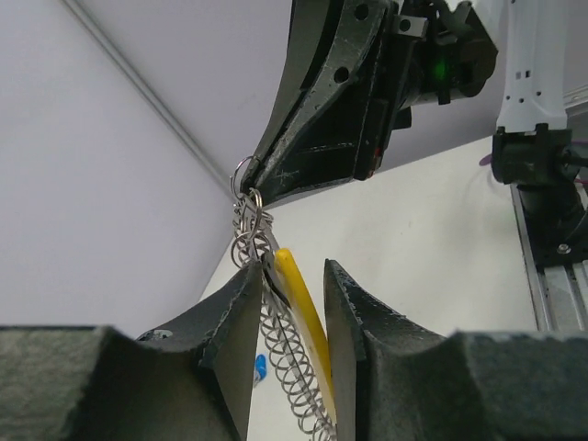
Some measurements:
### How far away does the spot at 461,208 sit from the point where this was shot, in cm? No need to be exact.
61cm

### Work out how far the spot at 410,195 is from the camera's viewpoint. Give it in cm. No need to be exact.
72cm

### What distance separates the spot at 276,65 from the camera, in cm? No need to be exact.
80cm

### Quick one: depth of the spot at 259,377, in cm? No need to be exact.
59cm

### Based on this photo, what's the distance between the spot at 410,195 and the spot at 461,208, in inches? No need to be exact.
5in

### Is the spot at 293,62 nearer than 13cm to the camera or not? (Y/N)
N

